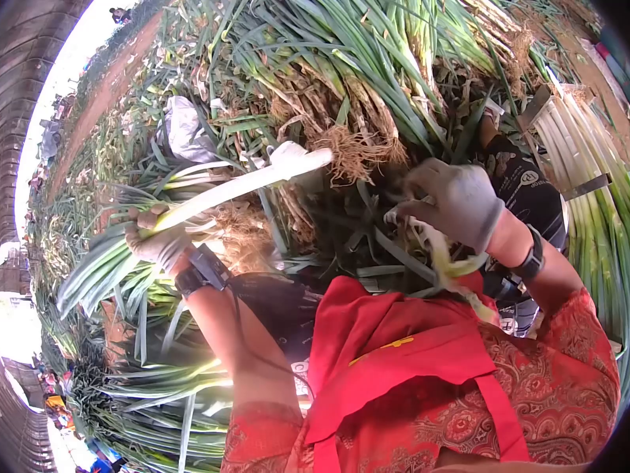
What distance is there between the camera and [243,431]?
0.195 m

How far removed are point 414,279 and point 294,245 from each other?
0.417 metres

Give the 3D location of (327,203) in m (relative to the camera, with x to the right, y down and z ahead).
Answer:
(0.037, -0.094, 0.694)

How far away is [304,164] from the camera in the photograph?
1.117 feet

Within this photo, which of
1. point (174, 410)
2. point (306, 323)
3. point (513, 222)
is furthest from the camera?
point (174, 410)

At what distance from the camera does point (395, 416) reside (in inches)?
7.58

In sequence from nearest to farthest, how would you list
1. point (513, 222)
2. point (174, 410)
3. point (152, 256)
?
point (513, 222), point (152, 256), point (174, 410)

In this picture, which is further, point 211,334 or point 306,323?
point 306,323

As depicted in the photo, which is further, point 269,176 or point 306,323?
point 306,323

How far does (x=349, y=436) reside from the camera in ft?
0.606

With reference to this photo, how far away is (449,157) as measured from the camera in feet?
1.818

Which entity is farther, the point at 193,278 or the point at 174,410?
the point at 174,410

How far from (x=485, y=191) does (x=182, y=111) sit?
3.969 ft

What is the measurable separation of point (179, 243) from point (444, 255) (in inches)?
17.16

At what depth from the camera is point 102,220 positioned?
4.483 ft

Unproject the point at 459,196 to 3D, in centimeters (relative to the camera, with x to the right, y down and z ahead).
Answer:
(14.9, -4.0, 21.5)

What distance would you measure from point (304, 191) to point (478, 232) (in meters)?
0.545

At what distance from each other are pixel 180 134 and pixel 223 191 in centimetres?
87.9

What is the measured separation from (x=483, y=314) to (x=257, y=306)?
0.408 meters

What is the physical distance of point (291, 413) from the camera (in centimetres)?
24.4

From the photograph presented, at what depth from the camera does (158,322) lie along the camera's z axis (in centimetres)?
78.1

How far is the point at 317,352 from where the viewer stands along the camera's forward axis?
0.388 meters

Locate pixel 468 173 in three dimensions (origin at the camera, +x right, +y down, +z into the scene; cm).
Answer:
(17.1, -6.8, 22.2)
